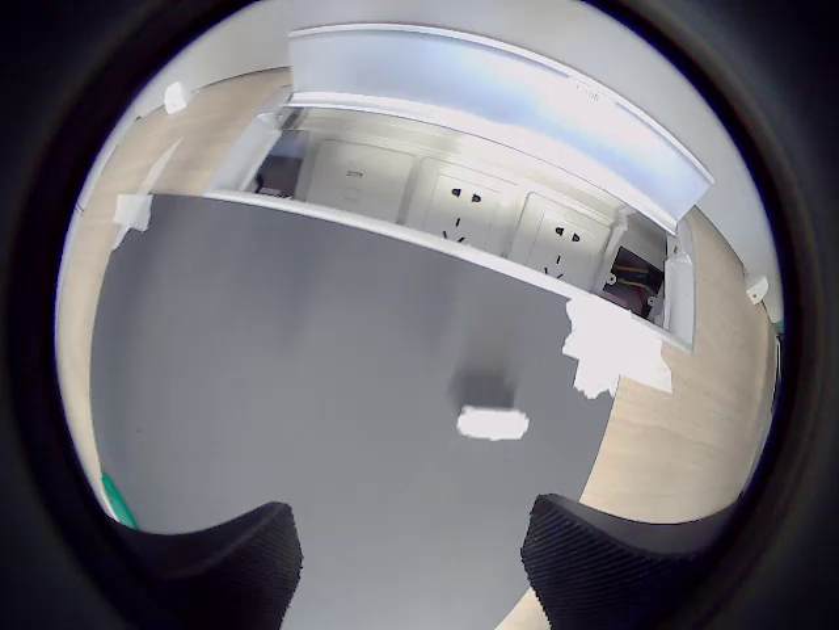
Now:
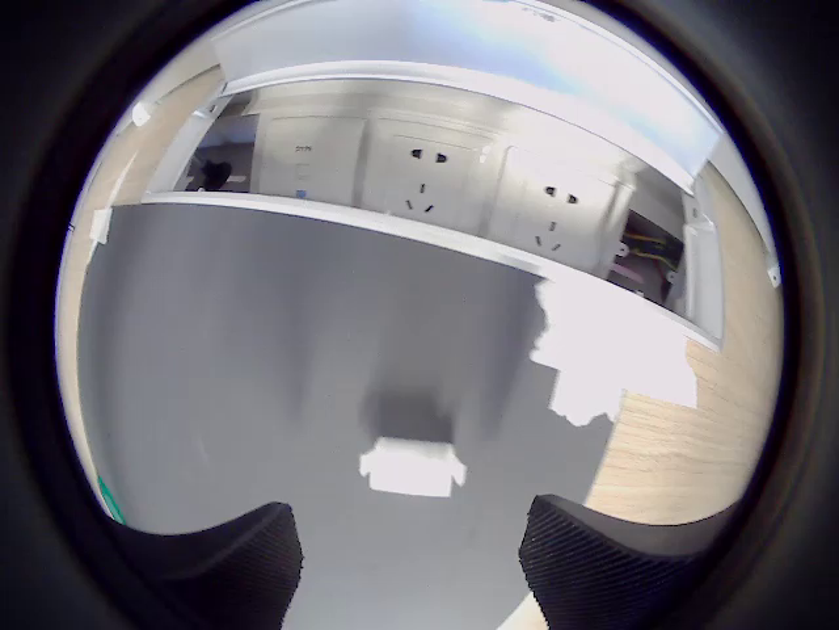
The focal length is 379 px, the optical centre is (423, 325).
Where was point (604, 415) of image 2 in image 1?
[607, 391]
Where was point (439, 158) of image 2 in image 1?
[474, 197]
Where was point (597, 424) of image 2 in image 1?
[602, 398]
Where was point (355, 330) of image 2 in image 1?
[450, 328]
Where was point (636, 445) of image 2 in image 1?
[627, 416]
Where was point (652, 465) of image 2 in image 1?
[641, 432]
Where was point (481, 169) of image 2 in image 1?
[507, 209]
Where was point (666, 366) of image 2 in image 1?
[647, 361]
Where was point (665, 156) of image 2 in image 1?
[655, 208]
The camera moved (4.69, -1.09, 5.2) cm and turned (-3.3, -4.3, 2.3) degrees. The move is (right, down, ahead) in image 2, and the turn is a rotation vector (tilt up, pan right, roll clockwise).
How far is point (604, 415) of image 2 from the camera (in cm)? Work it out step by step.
In image 1: (607, 391)
Lens distortion: too large to triangulate
Depth by eye ~ 11.4 cm
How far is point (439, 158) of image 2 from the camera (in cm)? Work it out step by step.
In image 1: (474, 197)
Lens distortion: too large to triangulate
Depth by eye ~ 22.2 cm
